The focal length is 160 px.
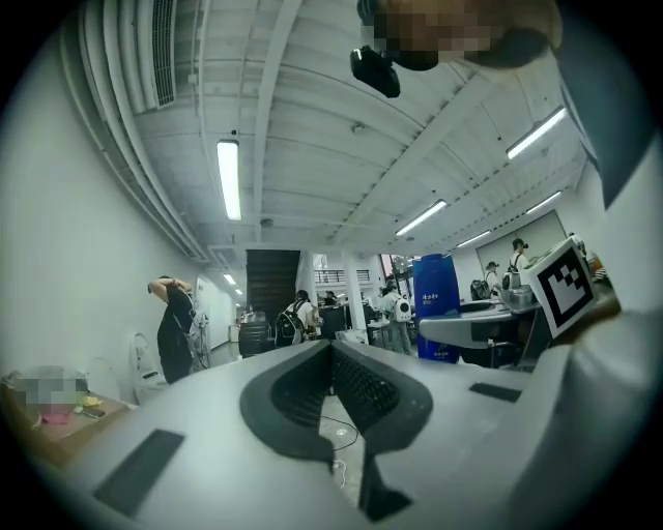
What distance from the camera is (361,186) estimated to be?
2.316 metres

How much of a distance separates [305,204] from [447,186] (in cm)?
264.7

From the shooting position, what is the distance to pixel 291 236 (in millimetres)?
3441

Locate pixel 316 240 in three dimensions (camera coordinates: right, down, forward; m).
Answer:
(-0.362, -0.535, 3.678)

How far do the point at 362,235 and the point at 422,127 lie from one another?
275.6 cm

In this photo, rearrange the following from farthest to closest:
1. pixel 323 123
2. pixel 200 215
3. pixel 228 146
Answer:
pixel 200 215
pixel 323 123
pixel 228 146

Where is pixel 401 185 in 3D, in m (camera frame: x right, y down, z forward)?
(1.169, -1.301, 2.346)

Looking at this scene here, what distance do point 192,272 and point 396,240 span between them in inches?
220.61

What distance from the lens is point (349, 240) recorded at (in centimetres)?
404.9

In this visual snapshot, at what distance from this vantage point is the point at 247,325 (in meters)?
2.700

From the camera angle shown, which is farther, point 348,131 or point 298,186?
point 298,186

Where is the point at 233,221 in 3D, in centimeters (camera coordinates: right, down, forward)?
(-180.5, -77.8, 256.0)

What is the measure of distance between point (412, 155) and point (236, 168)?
2.047m

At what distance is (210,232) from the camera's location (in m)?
2.724

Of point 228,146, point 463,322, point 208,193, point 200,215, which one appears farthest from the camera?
point 200,215

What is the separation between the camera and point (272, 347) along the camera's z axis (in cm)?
212.3

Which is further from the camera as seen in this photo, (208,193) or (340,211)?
(340,211)

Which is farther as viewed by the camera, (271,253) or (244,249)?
(271,253)

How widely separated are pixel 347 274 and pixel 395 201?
195.2cm

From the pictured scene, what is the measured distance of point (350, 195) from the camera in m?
2.488

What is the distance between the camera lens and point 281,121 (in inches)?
47.68

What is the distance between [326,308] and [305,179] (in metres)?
2.698

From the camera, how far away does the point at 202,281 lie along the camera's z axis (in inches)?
144.01
